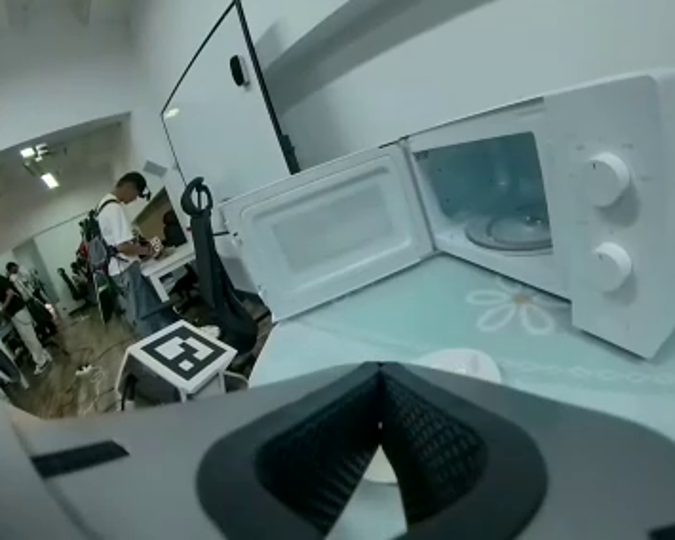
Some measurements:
1. Depth to point (225,166), please. Tell me briefly.
The distance between the lens and point (225,166) is 1.30 metres.
2. Which is more close to camera, point (388,61) or point (236,278)? Answer in a sentence.
Between point (388,61) and point (236,278), the lens is nearest to point (388,61).
3. Does the camera see point (369,379) from a shorter distance than point (354,208)?
Yes
4. Camera distance of point (320,263)? Answer in a sentence.
From the look of it, point (320,263) is 0.55 metres from the camera.
5. Along the viewing direction, how far away is point (480,27)? Answer in a sentence.
From the viewpoint of this photo, point (480,27) is 0.58 metres away.
6. Point (225,166) is how far from point (236,278)? Answer in a sentence.
A string stretched from point (236,278) to point (225,166) would measure 1.38 metres.
7. Using depth, how far is point (480,27) from point (320,263)? Answer in a sentence.
The segment joining point (480,27) and point (320,263) has a length of 0.81 metres.
